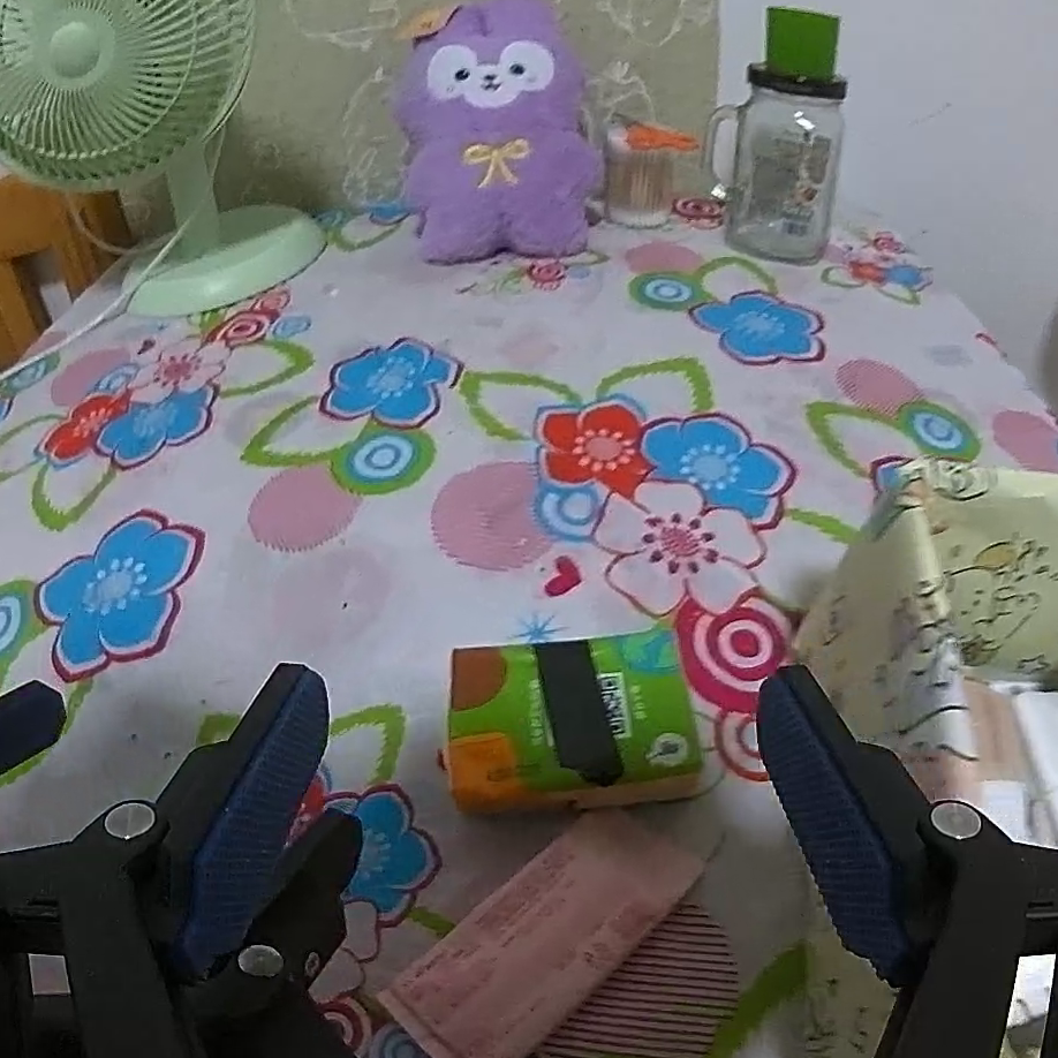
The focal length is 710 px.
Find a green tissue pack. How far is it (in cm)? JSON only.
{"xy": [571, 717], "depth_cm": 19.8}
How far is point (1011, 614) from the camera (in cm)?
17.9
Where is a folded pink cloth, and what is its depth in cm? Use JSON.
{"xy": [546, 936], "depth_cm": 16.2}
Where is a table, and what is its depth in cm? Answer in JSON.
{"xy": [362, 576], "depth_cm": 27.2}
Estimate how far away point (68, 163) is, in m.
0.340
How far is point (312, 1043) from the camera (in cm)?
7.6
